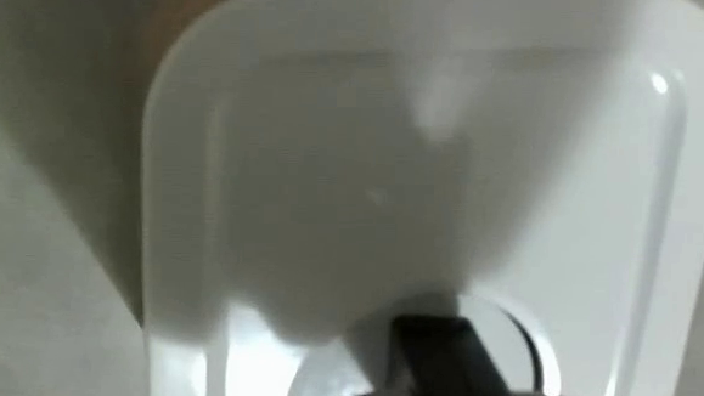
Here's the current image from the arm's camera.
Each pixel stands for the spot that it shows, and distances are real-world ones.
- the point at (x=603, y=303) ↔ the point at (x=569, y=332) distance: 0.9 cm
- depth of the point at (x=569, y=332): 17.7 cm
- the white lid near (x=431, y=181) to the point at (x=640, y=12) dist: 4.4 cm
